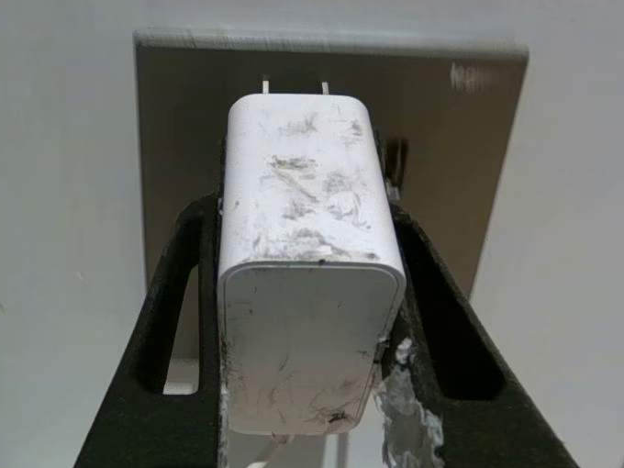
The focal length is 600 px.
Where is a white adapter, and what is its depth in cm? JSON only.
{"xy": [309, 256], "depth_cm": 9.1}
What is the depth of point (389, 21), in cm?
14.0
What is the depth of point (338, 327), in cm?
10.0
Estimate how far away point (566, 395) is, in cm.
18.5
